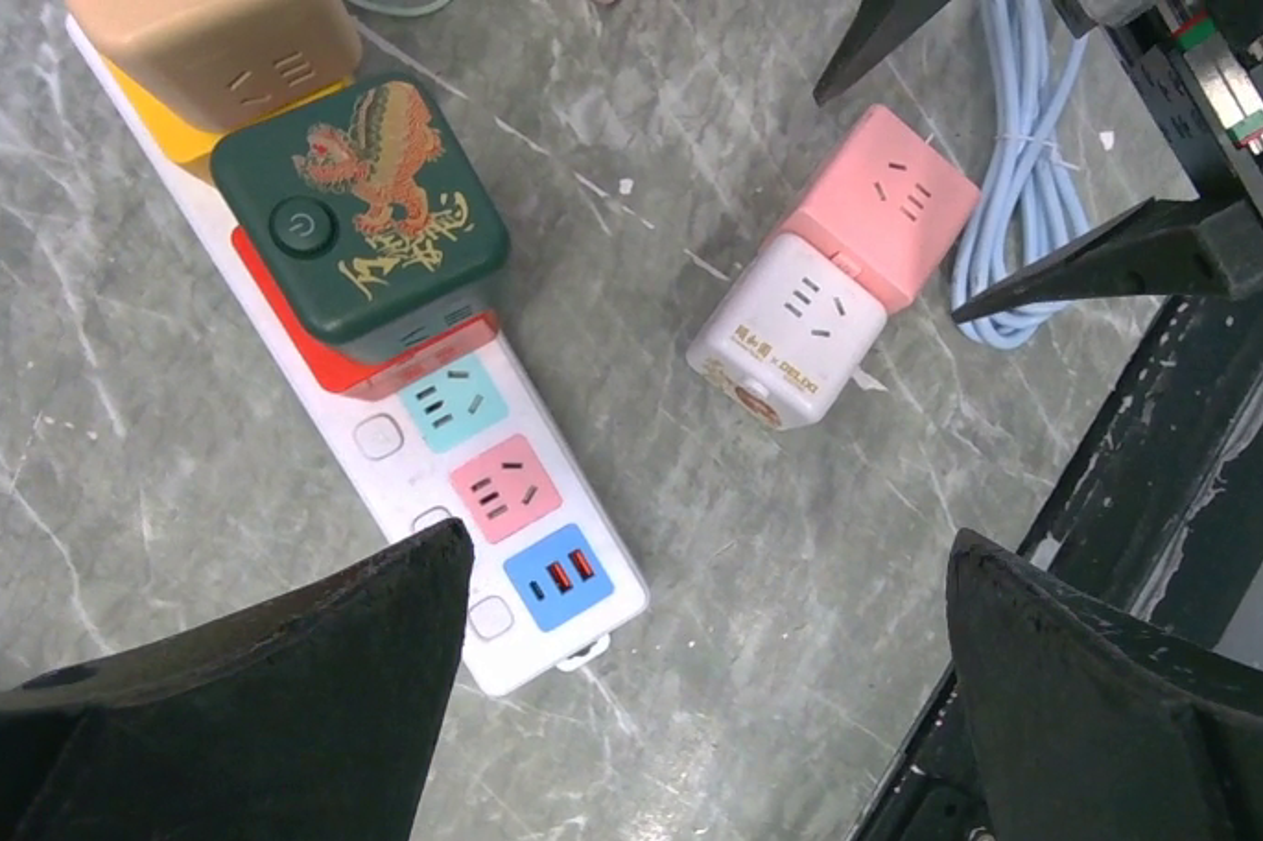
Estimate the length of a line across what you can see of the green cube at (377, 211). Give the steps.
Real span ≈ 5.4 cm
Opposite edges: (272, 270), (467, 161)
Span in the image = √((467 − 272)² + (270 − 161)²) = 223 px
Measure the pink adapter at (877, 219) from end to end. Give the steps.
Real span ≈ 6.3 cm
Opposite edges: (842, 270), (929, 146)
Span in the image = √((929 − 842)² + (270 − 146)²) = 151 px
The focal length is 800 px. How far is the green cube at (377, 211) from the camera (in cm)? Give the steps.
Depth = focal length × real span ÷ span in the image = 800 × 5.4 ÷ 223 = 19.4 cm
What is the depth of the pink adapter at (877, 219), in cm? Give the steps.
Depth = focal length × real span ÷ span in the image = 800 × 6.3 ÷ 151 = 33.4 cm
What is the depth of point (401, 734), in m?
0.117
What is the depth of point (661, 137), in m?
0.357
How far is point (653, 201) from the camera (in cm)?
35.7
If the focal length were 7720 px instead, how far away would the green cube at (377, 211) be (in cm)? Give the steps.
Depth = focal length × real span ÷ span in the image = 7720 × 5.4 ÷ 223 = 186.9 cm
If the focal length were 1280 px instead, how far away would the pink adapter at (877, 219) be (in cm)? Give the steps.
Depth = focal length × real span ÷ span in the image = 1280 × 6.3 ÷ 151 = 53.4 cm
